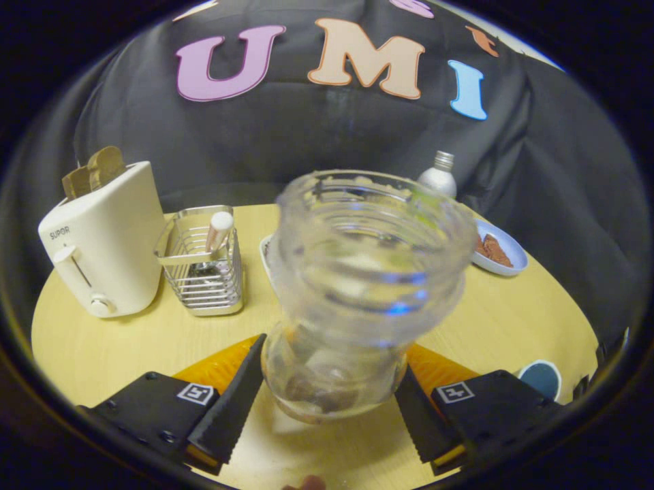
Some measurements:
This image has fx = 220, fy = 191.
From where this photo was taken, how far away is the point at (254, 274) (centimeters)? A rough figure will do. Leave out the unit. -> 28
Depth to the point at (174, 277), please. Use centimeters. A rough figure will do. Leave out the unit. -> 17
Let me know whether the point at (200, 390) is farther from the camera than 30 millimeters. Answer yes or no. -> yes
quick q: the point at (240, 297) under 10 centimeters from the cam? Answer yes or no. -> no
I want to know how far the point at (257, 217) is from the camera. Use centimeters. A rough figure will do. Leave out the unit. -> 42
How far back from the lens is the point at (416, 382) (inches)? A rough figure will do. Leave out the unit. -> 3
